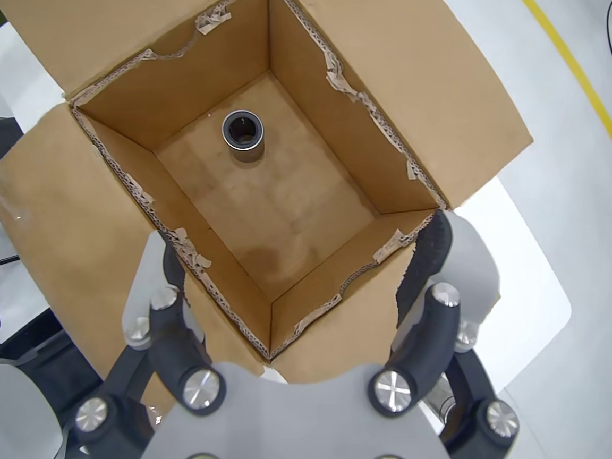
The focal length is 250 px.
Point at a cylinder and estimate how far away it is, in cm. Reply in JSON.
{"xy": [243, 129], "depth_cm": 33.8}
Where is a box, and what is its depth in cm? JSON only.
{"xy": [387, 117], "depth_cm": 24.3}
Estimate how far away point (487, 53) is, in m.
1.163
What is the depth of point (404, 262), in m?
0.242
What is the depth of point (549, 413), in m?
1.094
